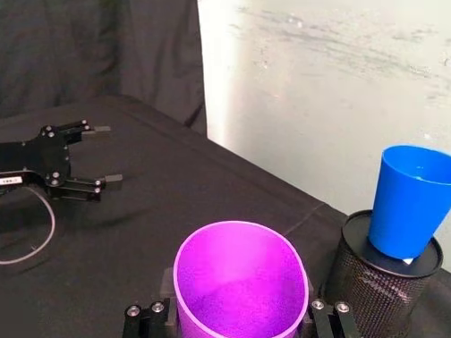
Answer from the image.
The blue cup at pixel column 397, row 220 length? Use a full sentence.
A ruler laid along the blue cup at pixel column 397, row 220 would read about 0.096 meters.

